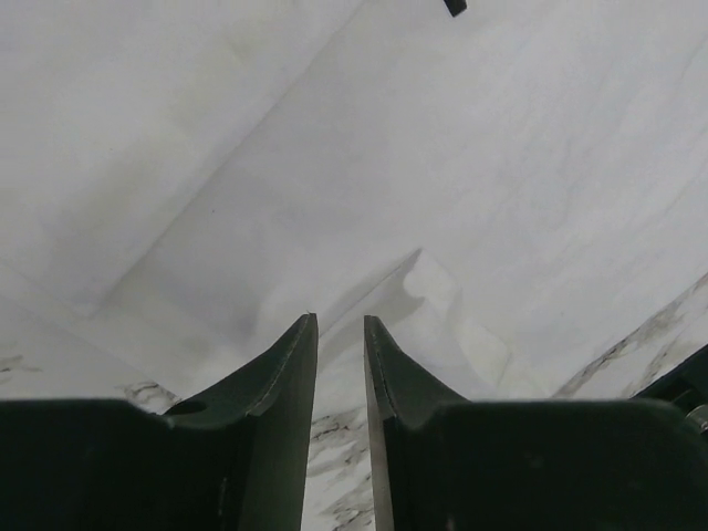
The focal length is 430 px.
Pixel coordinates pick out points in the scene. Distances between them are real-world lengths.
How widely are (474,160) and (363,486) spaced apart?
20.2cm

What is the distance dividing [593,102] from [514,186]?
1.95 inches

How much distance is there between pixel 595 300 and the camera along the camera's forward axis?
0.24m

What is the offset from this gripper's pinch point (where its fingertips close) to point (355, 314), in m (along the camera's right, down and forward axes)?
(0.006, 0.002, 0.059)

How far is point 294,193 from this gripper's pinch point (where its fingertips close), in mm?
61

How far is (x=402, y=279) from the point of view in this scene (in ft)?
0.68

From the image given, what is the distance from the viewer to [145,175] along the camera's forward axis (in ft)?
0.54

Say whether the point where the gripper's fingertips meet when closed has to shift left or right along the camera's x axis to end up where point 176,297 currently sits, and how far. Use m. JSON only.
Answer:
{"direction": "left", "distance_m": 0.071}

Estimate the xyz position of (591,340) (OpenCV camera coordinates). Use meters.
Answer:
(0.139, 0.041, 0.255)

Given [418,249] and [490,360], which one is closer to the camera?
[418,249]

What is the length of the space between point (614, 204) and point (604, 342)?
0.09 meters

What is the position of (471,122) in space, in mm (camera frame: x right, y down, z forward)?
(49, -63, 183)

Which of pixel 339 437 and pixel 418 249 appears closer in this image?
pixel 418 249

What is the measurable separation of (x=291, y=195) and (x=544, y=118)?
0.12m

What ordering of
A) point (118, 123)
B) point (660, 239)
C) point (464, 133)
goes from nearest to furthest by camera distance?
point (118, 123) < point (464, 133) < point (660, 239)

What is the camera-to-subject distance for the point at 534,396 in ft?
0.87

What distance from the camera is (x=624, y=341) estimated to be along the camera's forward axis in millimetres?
263

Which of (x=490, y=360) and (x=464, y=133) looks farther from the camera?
(x=490, y=360)

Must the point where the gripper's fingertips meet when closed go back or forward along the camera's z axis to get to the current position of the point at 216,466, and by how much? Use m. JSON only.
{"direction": "back", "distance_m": 0.097}

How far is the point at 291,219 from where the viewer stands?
0.18 metres

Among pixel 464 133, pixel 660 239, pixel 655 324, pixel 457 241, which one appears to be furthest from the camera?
pixel 655 324

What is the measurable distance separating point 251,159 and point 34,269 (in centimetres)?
9.6

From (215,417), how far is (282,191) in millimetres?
124

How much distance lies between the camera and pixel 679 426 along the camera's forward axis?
0.03 m

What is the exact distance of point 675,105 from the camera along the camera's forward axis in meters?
0.20

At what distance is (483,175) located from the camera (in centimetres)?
19.4

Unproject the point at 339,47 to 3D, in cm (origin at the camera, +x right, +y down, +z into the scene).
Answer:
(-0.7, -8.3, 16.0)
